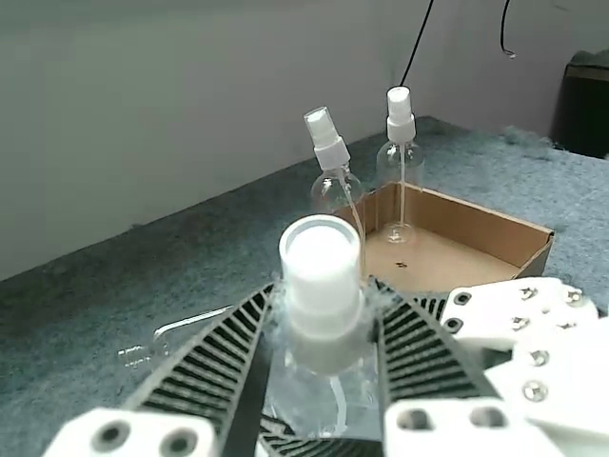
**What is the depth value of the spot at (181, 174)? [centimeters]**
Roughly 61.1 centimeters.

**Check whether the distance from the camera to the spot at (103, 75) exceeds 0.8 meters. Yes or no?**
No

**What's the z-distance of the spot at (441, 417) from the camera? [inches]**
It's roughly 3.0 inches from the lens.

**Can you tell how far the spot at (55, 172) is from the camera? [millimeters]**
Maybe 500 millimeters.

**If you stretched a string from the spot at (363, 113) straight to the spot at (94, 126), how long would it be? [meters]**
Straight line: 0.462 meters.

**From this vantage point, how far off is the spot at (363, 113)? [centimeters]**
I'd say 79.0 centimeters.

